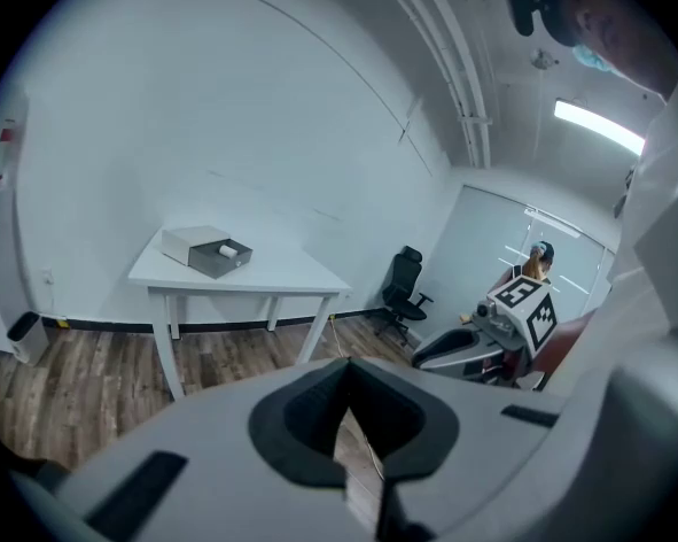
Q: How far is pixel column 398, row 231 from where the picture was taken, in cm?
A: about 192.9cm
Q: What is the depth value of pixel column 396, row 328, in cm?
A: about 228.6cm
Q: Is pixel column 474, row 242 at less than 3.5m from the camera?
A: yes
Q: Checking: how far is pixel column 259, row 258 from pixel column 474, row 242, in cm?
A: about 243.6cm
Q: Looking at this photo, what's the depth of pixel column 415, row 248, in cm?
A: about 238.9cm
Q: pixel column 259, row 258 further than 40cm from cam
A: yes
